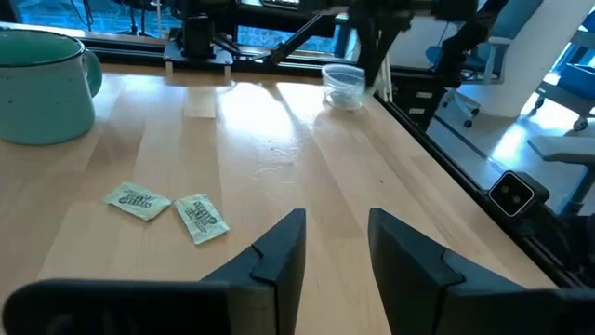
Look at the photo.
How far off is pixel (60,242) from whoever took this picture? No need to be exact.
Approximately 25 centimeters
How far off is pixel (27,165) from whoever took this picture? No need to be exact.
Approximately 31 centimeters
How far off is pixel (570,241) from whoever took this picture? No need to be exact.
Approximately 33 centimeters
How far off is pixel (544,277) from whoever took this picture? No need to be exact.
Approximately 31 centimeters
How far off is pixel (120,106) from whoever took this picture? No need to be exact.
Approximately 43 centimeters
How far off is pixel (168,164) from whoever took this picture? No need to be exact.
Approximately 35 centimeters
